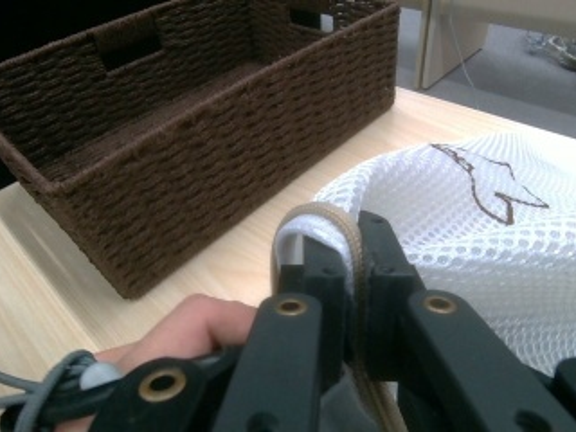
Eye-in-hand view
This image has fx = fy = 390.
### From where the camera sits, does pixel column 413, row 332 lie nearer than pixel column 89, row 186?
Yes

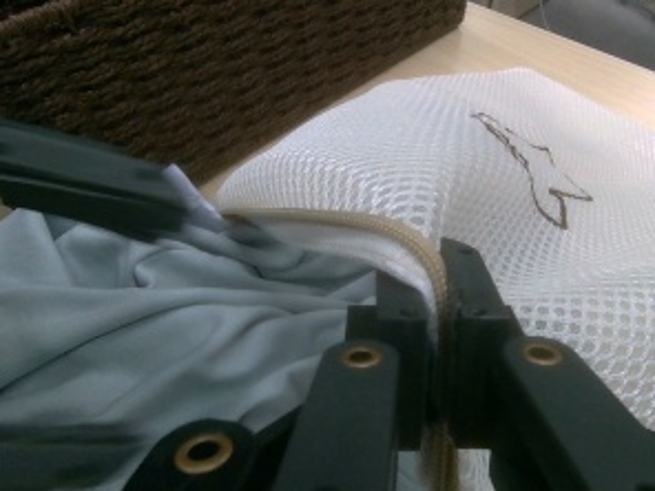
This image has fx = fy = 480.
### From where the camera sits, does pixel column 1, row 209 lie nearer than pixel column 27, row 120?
No

